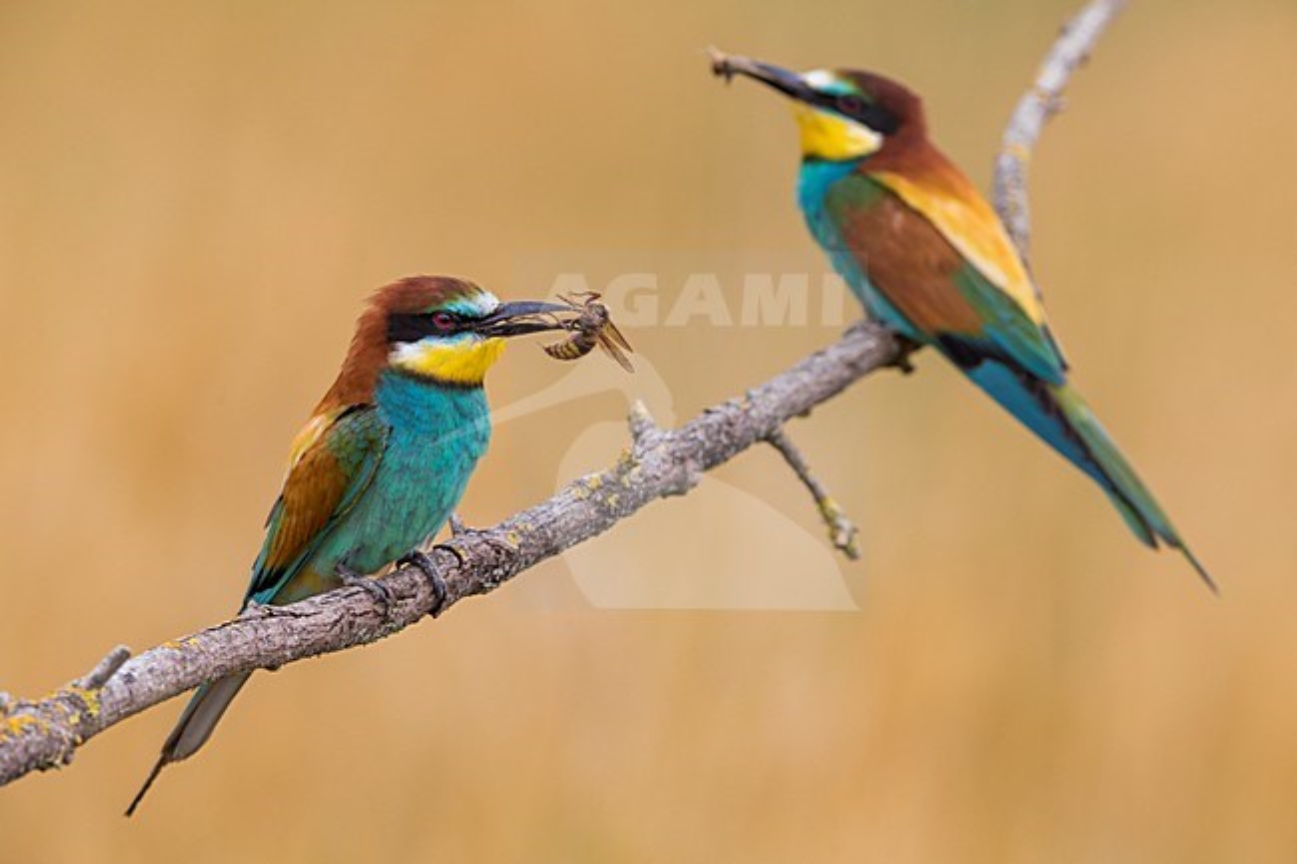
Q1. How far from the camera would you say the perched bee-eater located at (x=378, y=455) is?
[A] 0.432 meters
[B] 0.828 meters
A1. B

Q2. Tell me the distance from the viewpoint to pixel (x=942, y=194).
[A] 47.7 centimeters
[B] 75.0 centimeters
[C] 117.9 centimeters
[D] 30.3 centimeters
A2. C

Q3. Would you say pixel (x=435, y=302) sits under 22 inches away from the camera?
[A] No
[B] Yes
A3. A

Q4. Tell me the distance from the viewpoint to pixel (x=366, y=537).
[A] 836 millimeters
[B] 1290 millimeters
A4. A

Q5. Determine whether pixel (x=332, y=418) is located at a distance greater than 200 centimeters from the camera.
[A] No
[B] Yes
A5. A

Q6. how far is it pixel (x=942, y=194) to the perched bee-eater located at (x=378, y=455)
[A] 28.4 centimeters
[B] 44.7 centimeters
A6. B

